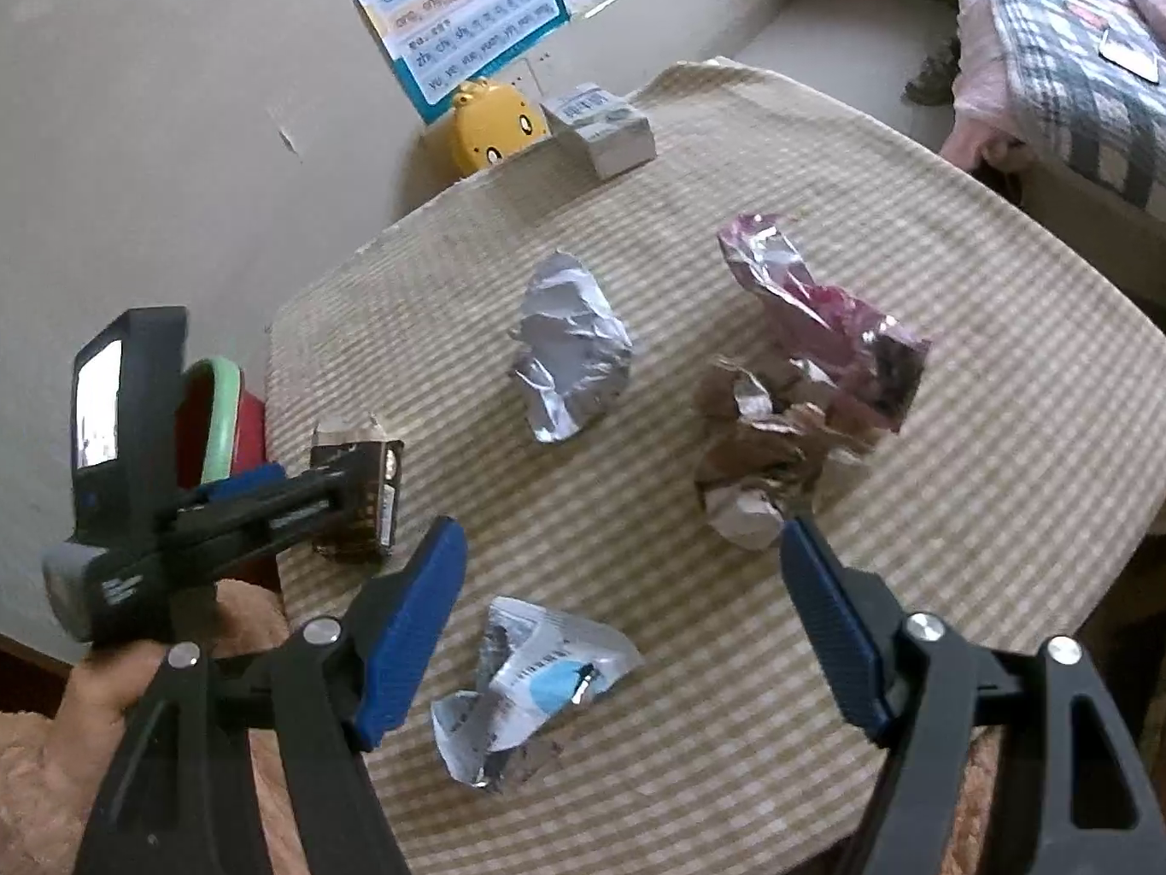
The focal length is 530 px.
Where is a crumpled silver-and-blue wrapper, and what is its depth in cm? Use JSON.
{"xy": [535, 697], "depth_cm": 16.4}
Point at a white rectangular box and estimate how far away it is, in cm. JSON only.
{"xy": [603, 125], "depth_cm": 36.2}
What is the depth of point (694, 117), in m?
0.40
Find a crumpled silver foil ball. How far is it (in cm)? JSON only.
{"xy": [573, 355], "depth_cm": 24.1}
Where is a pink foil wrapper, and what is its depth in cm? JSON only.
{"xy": [817, 313], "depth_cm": 23.6}
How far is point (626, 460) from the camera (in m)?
0.25
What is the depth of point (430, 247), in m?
0.40
